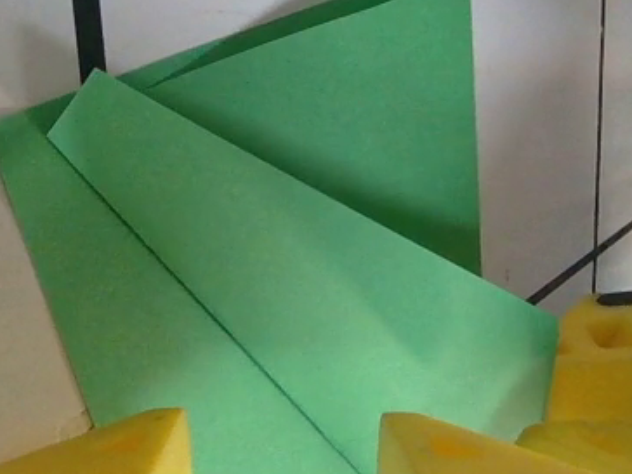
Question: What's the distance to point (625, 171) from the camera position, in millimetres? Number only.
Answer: 273

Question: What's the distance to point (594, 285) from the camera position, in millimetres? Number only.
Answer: 258

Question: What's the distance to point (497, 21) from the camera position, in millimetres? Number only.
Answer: 170

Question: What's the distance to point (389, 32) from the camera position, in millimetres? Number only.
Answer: 121

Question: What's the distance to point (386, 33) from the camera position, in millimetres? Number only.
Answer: 121

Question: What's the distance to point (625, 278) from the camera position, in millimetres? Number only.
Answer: 290

